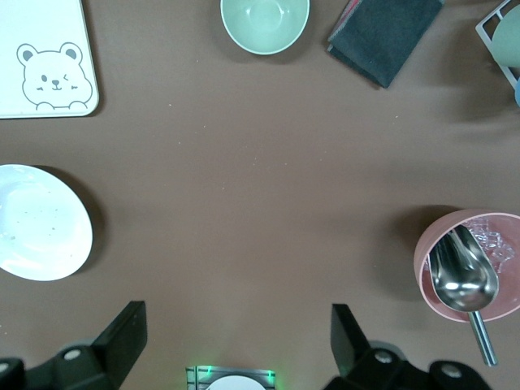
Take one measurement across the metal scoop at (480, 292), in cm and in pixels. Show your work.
Real size ≈ 8.5 cm
Endpoints: (455, 310), (498, 280)
Size in the image = √((498 − 455)² + (310 − 280)²) = 52 px
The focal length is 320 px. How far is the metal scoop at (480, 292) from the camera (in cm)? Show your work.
Distance from the camera = focal length × real size / size in the image = 320 × 8.5 / 52 = 52.3 cm
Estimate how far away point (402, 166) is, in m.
0.54
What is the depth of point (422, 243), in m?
0.52
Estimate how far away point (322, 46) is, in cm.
48.3
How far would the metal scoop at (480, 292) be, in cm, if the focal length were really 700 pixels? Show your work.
Distance from the camera = focal length × real size / size in the image = 700 × 8.5 / 52 = 114.4 cm
